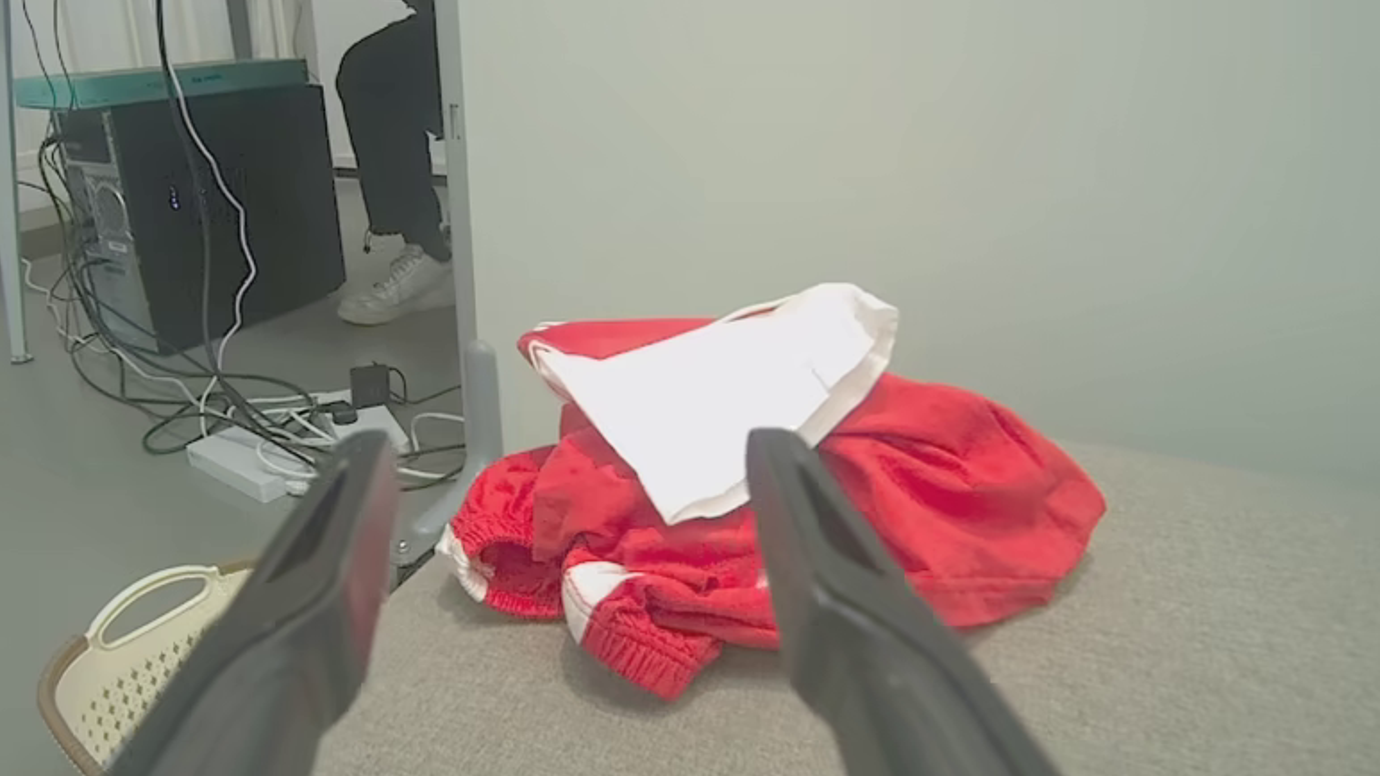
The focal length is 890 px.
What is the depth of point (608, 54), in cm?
78.3
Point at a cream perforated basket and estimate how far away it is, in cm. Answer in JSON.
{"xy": [109, 673], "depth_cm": 66.0}
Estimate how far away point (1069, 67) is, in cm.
63.3
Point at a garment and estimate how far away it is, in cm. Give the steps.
Position in the image: (387, 74)
Opposite edges: (383, 30), (400, 235)
Size in the image = √((400 − 383)² + (235 − 30)²) = 206 px
Real size ≈ 34.3 cm
Distance = focal length × real size / size in the image = 890 × 34.3 / 206 = 148.2 cm
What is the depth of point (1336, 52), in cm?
56.2
